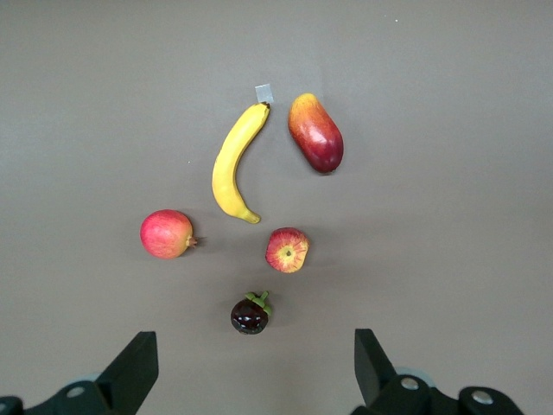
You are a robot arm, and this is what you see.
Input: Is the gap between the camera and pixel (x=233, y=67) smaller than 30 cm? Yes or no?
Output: No
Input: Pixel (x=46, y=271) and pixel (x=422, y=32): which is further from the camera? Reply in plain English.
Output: Of the pair pixel (x=46, y=271) and pixel (x=422, y=32), the one farther out is pixel (x=46, y=271).
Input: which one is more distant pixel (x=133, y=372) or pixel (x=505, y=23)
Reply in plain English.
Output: Of pixel (x=133, y=372) and pixel (x=505, y=23), the more distant from the viewpoint is pixel (x=505, y=23).
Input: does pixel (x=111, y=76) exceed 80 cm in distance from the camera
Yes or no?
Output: No
